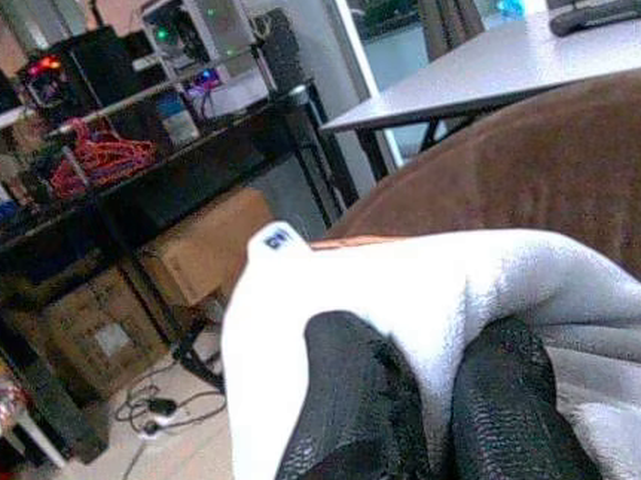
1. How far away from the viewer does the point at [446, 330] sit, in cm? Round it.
It's 8 centimetres away.
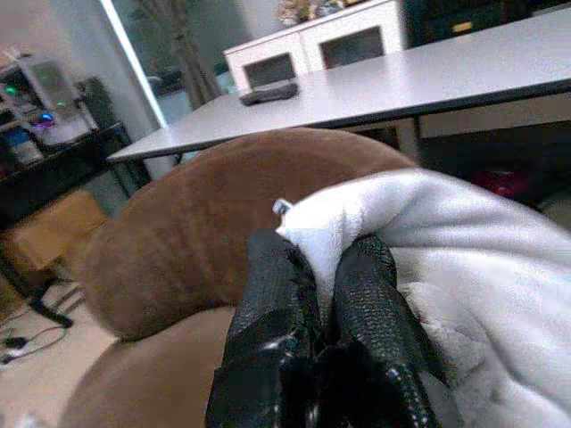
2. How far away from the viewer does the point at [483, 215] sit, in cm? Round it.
It's 10 centimetres away.
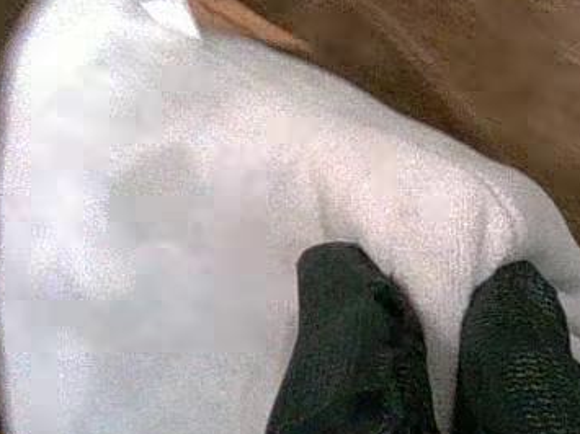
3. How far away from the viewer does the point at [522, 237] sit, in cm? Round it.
It's 8 centimetres away.
